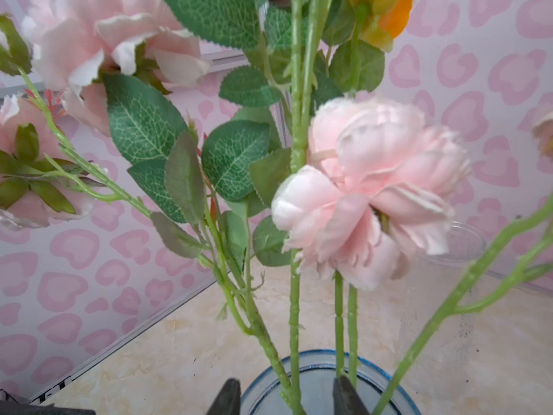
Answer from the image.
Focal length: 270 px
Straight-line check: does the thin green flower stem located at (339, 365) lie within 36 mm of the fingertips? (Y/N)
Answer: N
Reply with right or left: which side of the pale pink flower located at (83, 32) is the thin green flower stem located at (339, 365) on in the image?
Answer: Right
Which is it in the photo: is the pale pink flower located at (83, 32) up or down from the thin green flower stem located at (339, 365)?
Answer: Up
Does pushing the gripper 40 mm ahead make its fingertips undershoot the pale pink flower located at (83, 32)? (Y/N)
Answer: Y
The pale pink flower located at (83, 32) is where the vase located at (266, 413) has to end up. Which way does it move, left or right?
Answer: Left
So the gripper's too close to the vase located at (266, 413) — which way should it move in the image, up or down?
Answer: Up
